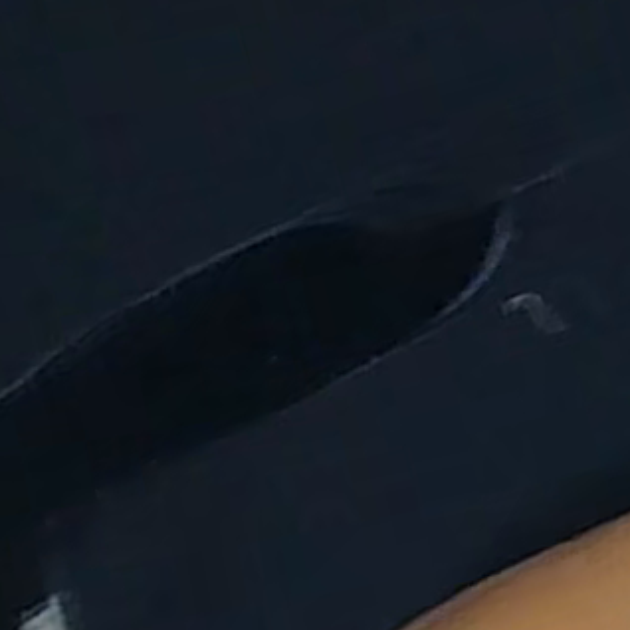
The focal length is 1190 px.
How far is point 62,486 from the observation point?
445 mm

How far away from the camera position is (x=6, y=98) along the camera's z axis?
536 millimetres

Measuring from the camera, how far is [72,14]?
558 millimetres

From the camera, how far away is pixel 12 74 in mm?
541

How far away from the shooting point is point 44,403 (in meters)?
0.450

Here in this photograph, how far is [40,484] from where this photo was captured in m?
0.442

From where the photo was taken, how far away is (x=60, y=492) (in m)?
0.445
